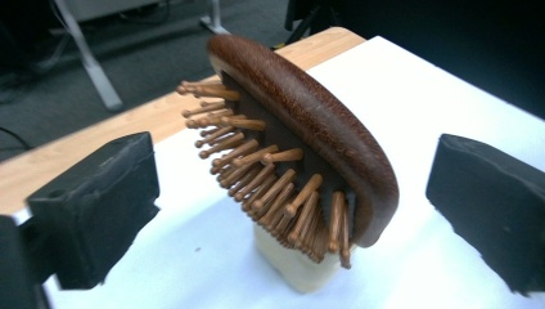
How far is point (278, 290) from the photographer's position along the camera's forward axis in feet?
0.82

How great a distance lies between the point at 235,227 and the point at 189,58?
1.48 meters

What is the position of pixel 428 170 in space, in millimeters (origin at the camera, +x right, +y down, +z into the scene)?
(194, 20, 346)

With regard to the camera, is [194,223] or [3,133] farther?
[3,133]

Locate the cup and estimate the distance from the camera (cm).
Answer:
(302,273), 21.5 cm

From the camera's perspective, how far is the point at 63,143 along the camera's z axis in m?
0.36

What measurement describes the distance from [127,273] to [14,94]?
1547 millimetres

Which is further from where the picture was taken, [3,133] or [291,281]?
[3,133]

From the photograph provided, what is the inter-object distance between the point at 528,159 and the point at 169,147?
467 millimetres

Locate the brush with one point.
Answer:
(315, 121)

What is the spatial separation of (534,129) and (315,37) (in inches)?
15.31

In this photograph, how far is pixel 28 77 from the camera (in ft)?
4.51

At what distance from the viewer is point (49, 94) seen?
1309mm

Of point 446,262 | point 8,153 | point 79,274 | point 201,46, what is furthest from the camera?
point 201,46

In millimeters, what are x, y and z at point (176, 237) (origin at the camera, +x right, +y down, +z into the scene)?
(-95, 82, 276)

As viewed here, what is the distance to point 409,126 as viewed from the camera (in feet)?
1.29

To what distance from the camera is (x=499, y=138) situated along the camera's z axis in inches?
15.19

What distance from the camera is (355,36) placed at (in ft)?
1.89

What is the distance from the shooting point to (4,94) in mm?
1291
